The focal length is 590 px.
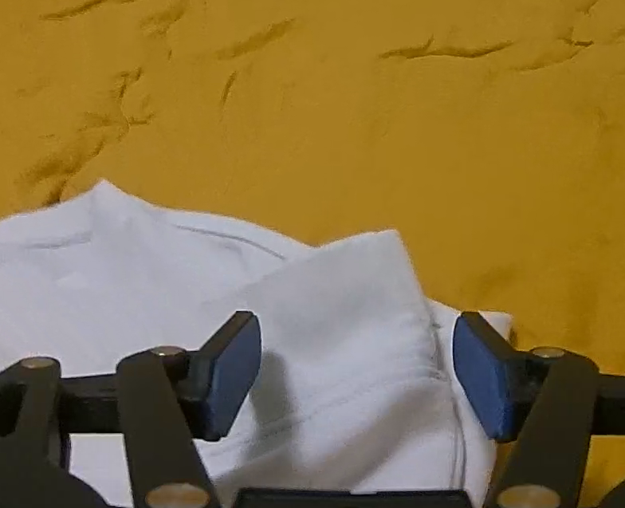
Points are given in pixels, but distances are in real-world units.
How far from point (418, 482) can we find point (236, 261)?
0.124 m

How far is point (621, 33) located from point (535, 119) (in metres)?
0.121

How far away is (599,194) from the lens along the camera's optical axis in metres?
0.217

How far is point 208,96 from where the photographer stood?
0.367 m

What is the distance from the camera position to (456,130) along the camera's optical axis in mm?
273

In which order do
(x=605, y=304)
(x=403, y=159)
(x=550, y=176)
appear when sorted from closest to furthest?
(x=605, y=304) → (x=550, y=176) → (x=403, y=159)

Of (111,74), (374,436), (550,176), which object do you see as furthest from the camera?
(111,74)

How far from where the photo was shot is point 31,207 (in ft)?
1.017

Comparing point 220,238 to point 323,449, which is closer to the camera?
point 323,449

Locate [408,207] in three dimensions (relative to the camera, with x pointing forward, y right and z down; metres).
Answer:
(0.241, 0.039, -0.019)

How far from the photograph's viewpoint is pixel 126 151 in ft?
1.108

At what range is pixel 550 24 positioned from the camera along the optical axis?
336 mm

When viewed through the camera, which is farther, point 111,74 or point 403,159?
point 111,74

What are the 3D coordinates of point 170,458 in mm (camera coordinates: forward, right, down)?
(70, -18, 26)

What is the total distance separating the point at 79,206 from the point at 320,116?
135 millimetres

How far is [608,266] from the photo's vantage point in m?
0.189

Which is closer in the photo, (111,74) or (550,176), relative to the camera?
(550,176)

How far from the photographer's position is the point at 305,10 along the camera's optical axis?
44.5 cm

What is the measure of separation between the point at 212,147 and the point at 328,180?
0.271ft

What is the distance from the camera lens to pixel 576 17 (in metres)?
0.338

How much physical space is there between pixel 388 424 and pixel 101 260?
167 mm

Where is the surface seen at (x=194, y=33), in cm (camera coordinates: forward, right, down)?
(46.7, -10.1, -18.3)

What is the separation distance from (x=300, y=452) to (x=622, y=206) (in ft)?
0.507
